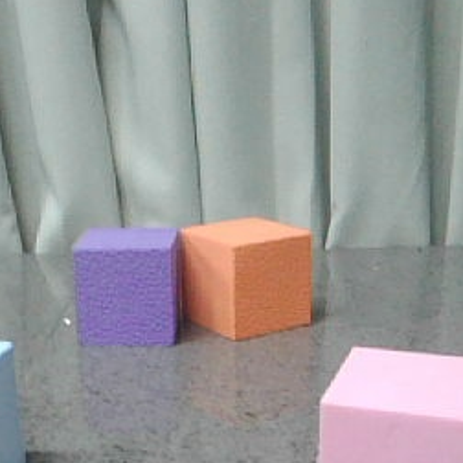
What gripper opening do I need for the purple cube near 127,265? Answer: Just about 6.2 cm.
